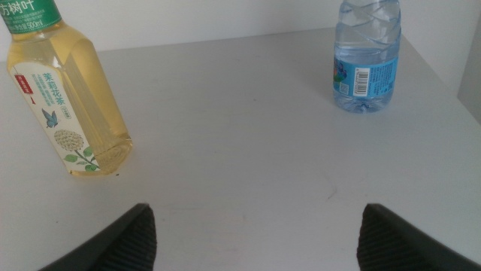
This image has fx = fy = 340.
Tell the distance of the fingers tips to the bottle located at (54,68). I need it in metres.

0.236 metres

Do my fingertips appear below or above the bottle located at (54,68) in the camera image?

below

